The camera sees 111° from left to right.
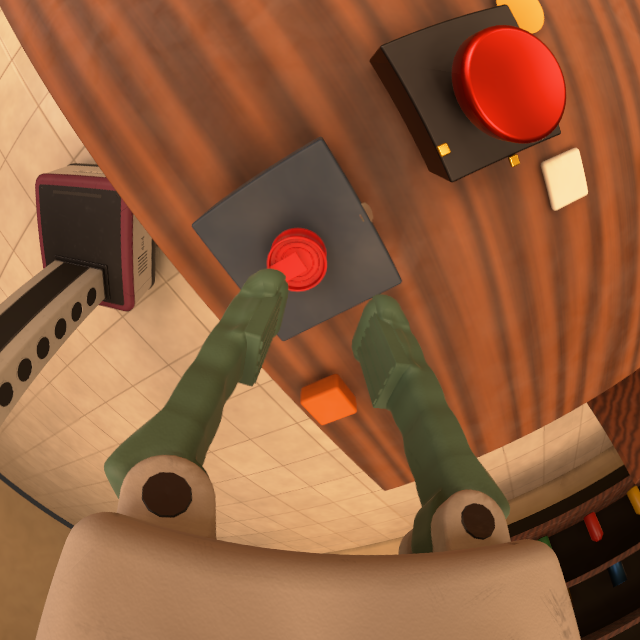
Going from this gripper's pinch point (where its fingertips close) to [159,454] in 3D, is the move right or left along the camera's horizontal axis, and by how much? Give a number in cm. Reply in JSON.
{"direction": "left", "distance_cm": 3.3}

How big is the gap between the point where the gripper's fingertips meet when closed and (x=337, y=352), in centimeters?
21.0

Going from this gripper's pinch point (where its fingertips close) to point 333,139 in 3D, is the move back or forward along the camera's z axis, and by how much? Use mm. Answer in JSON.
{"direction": "forward", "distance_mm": 92}

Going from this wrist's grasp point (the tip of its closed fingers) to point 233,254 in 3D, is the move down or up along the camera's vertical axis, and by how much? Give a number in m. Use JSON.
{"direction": "up", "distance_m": 0.041}

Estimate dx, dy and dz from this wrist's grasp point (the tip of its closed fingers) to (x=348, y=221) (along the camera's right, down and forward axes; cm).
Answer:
(1.7, -5.9, 6.2)

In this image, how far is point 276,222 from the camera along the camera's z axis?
198mm

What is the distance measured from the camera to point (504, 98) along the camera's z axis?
4.82 inches

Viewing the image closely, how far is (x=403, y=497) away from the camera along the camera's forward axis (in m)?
2.053

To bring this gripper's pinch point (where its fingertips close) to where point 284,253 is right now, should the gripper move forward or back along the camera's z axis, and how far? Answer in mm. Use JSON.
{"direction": "forward", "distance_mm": 56}

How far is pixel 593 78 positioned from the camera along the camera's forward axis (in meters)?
0.171

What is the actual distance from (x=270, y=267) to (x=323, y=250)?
0.033 m

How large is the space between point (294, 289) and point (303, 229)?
0.122 feet

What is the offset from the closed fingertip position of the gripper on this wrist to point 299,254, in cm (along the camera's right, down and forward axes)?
(-1.3, -3.6, 5.8)

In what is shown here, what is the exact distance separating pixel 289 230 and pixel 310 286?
37mm

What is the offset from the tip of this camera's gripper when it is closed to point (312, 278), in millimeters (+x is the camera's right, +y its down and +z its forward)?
(-5, -23, 66)

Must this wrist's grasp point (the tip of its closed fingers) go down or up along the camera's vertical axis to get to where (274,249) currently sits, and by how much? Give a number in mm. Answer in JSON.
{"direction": "up", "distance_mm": 39}

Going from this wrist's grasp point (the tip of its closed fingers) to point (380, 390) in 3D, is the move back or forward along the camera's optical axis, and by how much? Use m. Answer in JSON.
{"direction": "back", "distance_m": 0.027}

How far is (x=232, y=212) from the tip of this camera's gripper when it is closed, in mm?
103

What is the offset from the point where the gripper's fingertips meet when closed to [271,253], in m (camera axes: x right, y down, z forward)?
(-0.029, -0.036, 0.053)

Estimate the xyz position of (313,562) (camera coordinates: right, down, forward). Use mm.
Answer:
(-1, 34, 37)
